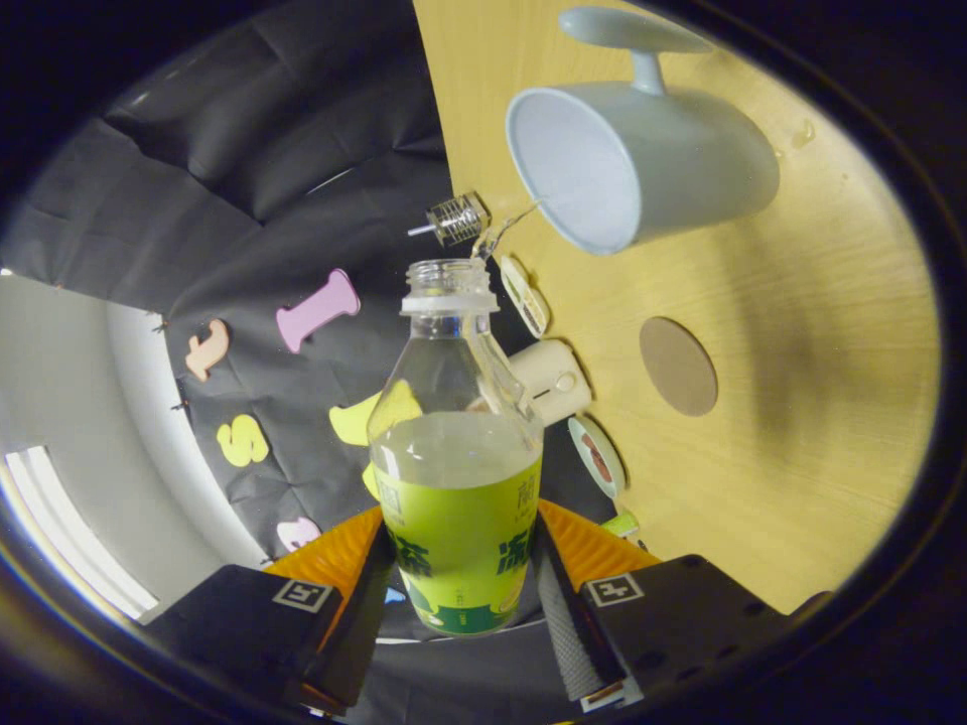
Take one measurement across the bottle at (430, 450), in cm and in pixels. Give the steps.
Physical size ≈ 5.8 cm
Opposite edges: (370, 458), (542, 436)
Size in the image = sqrt((542 - 370)^2 + (458 - 436)^2) = 173 px
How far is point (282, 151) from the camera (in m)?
0.602
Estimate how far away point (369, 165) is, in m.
0.776
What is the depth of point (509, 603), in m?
0.116
